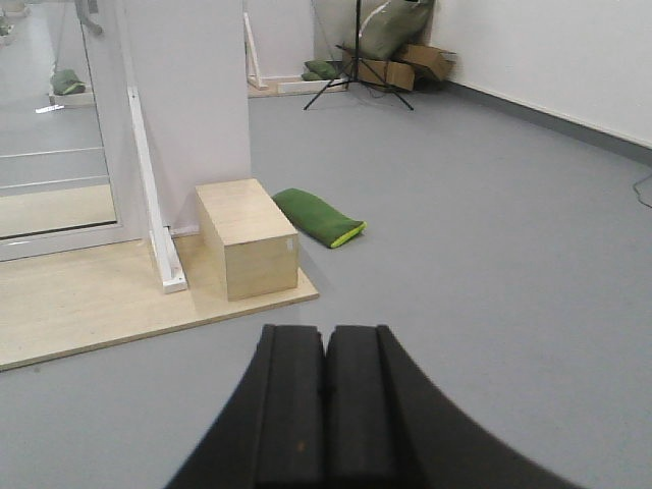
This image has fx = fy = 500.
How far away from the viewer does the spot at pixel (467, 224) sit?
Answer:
roughly 215.6 cm
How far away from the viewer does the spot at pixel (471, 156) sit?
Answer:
roughly 292.9 cm
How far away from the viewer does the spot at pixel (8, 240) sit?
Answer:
roughly 172.5 cm
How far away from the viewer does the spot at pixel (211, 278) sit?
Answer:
roughly 168.1 cm
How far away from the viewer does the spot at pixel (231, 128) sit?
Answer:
roughly 186.3 cm
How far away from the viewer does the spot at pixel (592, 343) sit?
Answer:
roughly 149.0 cm
